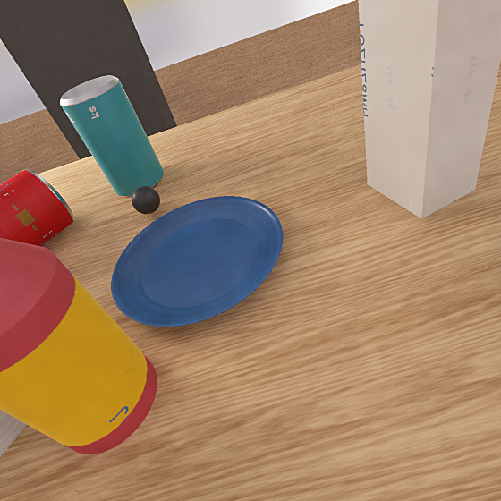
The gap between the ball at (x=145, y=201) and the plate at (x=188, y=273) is 25 mm.
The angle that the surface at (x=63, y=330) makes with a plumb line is 0 degrees.
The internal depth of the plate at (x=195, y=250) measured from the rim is 9 mm.
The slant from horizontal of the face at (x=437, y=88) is 90 degrees.
